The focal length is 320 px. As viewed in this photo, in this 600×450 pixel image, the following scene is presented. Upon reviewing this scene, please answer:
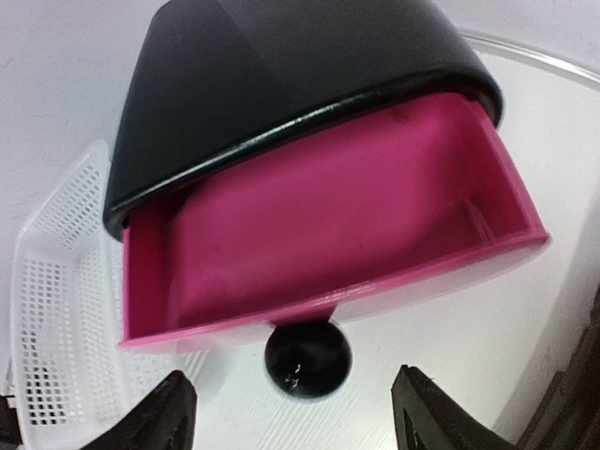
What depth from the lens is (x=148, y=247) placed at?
6.25 inches

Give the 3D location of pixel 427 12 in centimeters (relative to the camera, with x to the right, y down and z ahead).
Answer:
(5.3, -8.4, 10.0)

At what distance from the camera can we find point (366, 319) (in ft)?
0.807

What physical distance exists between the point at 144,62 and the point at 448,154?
0.599 feet

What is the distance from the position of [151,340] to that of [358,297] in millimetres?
84

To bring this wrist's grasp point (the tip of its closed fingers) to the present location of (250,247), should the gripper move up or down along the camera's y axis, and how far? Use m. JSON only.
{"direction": "up", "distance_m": 0.041}

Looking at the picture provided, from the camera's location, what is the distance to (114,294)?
23.5 cm

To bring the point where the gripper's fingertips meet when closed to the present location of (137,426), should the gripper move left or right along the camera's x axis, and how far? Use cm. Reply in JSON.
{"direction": "left", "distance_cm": 3.7}

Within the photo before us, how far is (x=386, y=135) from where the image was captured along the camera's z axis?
135mm

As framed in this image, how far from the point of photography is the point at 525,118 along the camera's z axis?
0.777ft

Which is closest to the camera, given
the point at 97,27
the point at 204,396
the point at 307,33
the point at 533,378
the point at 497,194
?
the point at 497,194

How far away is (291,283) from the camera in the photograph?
0.446 feet

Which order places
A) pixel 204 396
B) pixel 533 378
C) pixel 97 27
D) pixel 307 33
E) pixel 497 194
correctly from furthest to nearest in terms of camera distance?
pixel 97 27, pixel 204 396, pixel 533 378, pixel 307 33, pixel 497 194

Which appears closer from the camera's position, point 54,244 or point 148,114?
point 148,114

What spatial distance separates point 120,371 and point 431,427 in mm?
221

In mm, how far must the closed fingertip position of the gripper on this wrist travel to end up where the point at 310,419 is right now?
179

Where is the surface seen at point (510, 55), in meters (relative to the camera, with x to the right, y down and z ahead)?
(0.239, -0.187, 0.265)

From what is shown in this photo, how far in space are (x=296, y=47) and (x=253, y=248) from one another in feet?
0.294

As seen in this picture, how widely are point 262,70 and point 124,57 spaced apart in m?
0.462

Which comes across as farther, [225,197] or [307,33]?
[225,197]

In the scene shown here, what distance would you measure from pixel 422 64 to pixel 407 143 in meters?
0.046

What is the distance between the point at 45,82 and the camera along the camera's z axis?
0.348m

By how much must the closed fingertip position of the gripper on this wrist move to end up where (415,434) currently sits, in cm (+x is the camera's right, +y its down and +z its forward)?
(3.6, 1.1, -1.7)

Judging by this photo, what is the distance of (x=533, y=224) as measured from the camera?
0.074m

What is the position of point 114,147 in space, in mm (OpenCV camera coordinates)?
(-95, -42, 152)

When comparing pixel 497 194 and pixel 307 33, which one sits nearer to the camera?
pixel 497 194

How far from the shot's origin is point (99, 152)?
33.2 centimetres
